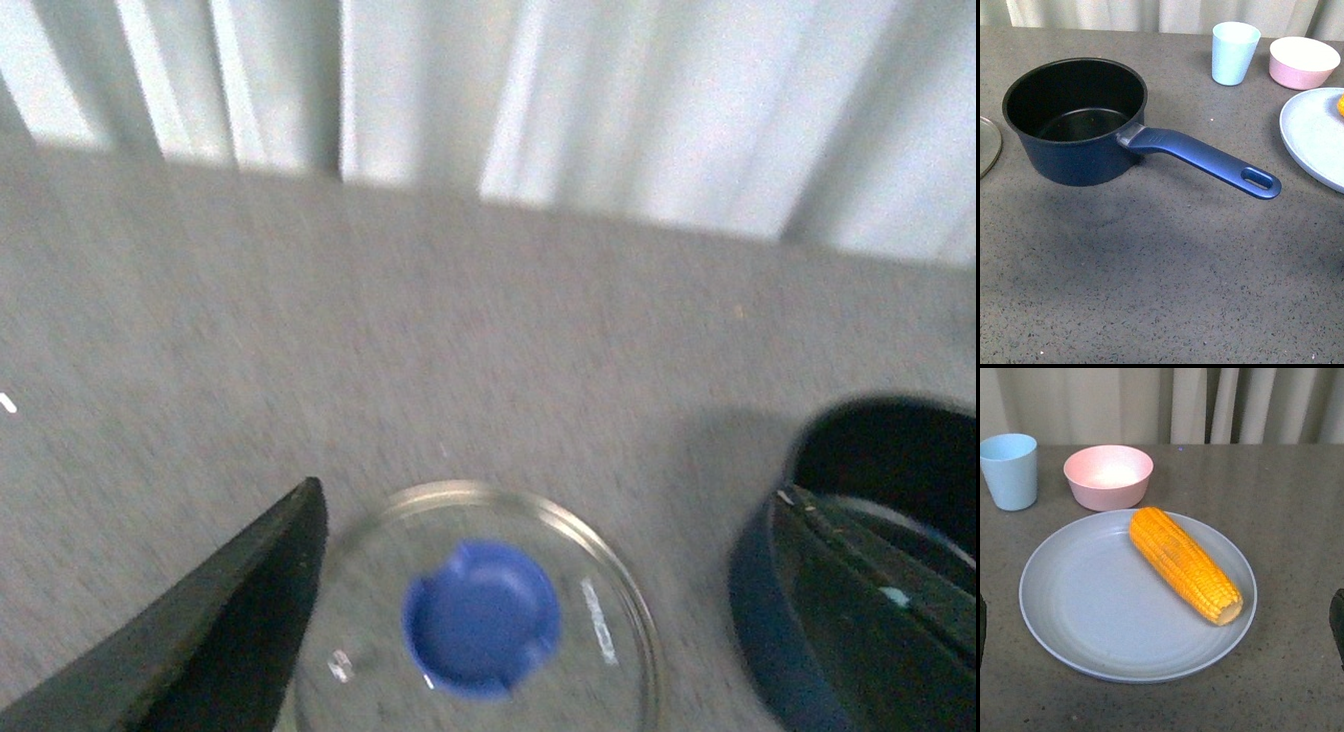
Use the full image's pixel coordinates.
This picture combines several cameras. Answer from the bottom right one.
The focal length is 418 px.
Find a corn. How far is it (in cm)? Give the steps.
Pixel: (1184, 563)
Edge pixels: (1167, 581), (1203, 549)
Span in the image = sqrt((1203 - 1167)^2 + (581 - 549)^2) = 48 px
Physical span ≈ 4.7 cm
Distance from the camera = focal length * physical span / span in the image = 418 * 4.7 / 48 = 40.9 cm
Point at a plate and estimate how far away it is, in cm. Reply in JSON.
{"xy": [1102, 609], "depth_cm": 40.5}
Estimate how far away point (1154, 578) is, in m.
0.438
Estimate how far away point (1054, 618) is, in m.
0.394
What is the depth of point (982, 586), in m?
0.441
